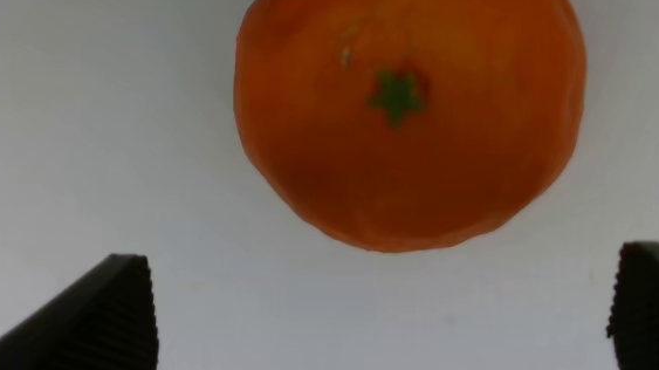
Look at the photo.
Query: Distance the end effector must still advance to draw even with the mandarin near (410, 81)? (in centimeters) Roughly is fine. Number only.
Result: 2
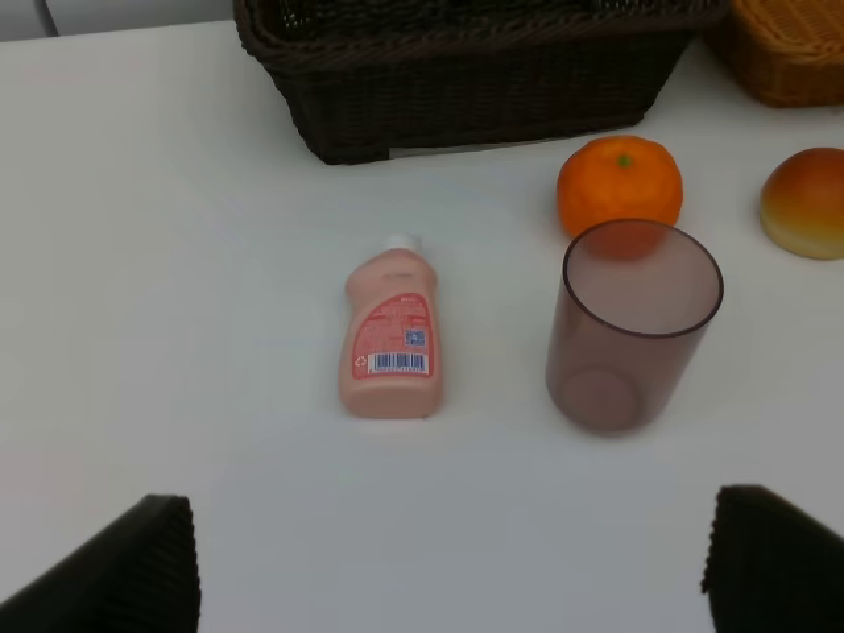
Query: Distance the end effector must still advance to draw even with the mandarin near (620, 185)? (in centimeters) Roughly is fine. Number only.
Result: 35
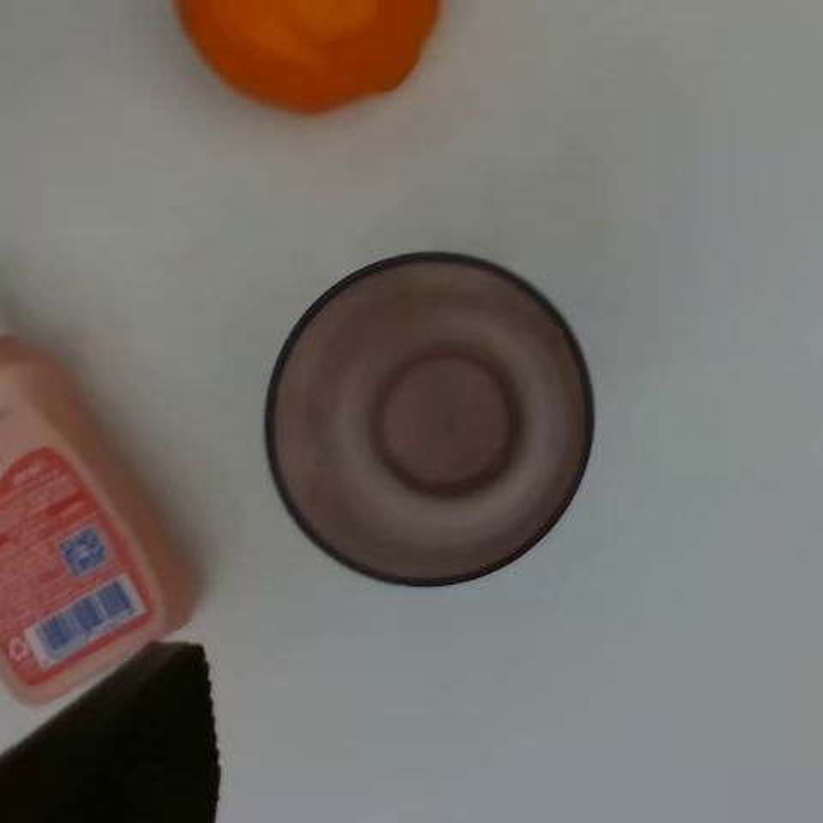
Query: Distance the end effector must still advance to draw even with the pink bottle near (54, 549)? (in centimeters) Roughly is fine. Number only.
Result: 14
